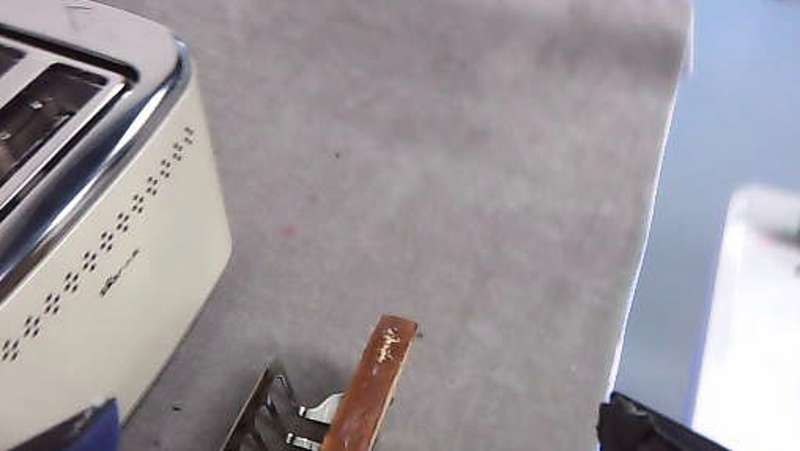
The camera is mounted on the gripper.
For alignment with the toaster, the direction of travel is left.
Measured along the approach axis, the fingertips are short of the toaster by 18.5 centimetres.
